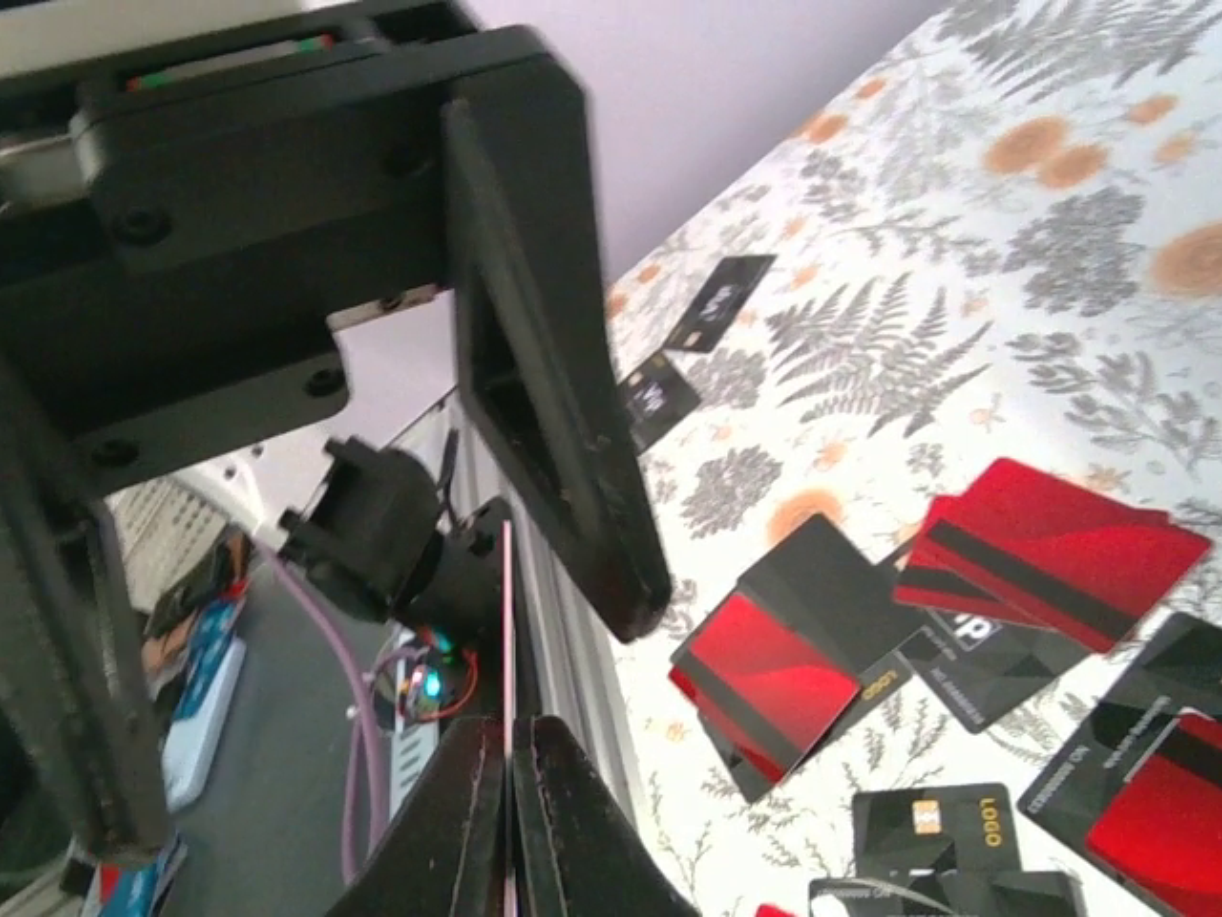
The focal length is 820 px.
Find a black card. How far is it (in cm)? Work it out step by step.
Location: (711, 314)
Endpoints: (685, 350), (750, 256)
Size in pixels = sqrt((750 - 685)^2 + (350 - 256)^2) = 114 px
Real size: about 8.3 cm
Depth = focal length * real size / size in pixels = 820 * 8.3 / 114 = 59.7 cm
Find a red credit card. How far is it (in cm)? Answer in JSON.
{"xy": [1200, 831], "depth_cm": 23.2}
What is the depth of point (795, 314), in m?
0.50
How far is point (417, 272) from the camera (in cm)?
15.5
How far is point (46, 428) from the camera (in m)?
0.13
